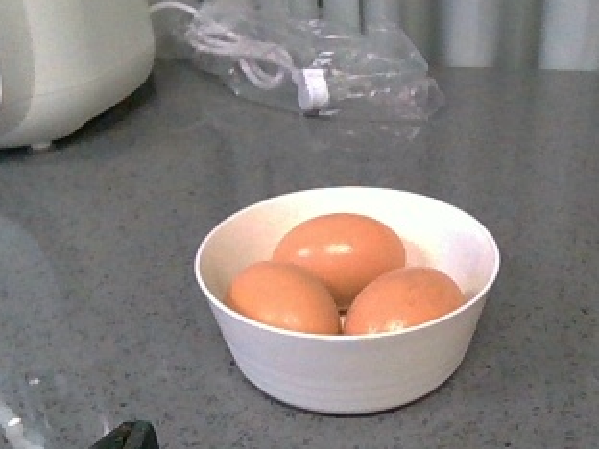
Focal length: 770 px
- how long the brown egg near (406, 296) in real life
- 0.043 m
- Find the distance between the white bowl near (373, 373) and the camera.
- 0.270 m
